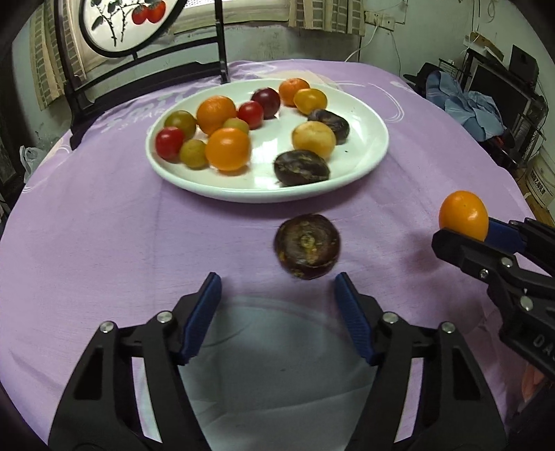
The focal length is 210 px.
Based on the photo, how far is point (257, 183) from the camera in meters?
0.172

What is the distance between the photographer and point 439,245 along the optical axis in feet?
0.300

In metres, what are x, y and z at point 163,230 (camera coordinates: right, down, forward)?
(-0.088, 0.008, 0.149)

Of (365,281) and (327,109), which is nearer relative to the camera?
(365,281)

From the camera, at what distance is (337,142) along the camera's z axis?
0.657 feet

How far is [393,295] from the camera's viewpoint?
0.121 m

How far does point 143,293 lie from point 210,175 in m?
0.111

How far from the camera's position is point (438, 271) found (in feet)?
0.416

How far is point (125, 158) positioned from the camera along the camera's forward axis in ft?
0.679

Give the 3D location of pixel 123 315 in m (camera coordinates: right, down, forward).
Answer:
(-0.106, 0.066, 0.108)

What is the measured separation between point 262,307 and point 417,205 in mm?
158

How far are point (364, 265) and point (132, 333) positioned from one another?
0.139 meters

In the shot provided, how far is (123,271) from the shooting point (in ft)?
0.416

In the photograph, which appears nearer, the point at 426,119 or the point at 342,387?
the point at 342,387

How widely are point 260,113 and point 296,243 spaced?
16.1 centimetres

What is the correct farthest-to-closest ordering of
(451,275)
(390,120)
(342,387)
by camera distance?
1. (390,120)
2. (451,275)
3. (342,387)

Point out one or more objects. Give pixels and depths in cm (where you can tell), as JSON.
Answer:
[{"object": "white plate", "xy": [367, 152]}, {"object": "dark brown wrinkled fruit", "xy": [307, 245], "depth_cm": 12.4}]

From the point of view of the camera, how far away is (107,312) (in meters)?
0.107
